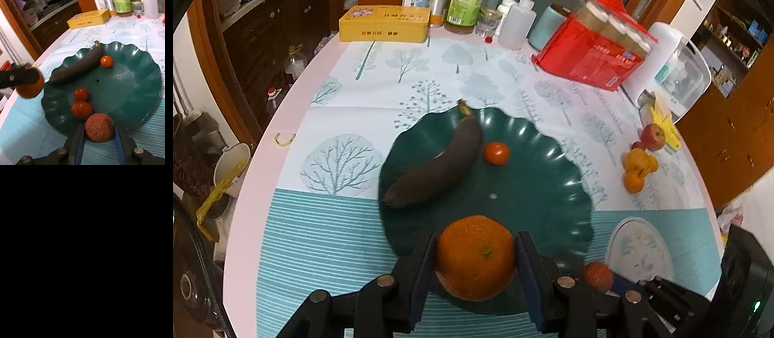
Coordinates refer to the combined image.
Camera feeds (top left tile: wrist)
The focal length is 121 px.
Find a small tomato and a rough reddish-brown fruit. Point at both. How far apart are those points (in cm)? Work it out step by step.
Small tomato: pixel (106, 61), depth ≈ 24.3 cm
Rough reddish-brown fruit: pixel (99, 128), depth ≈ 9.9 cm
Difference across the image ≈ 10.0 cm
Depth difference = 24.3 − 9.9 = 14.4 cm
Straight-line distance = √(difference across the image² + depth difference²) = √(10.0² + 14.4²) = 17.5 cm
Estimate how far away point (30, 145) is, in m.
0.203
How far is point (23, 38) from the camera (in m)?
0.878
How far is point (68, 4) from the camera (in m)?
1.351
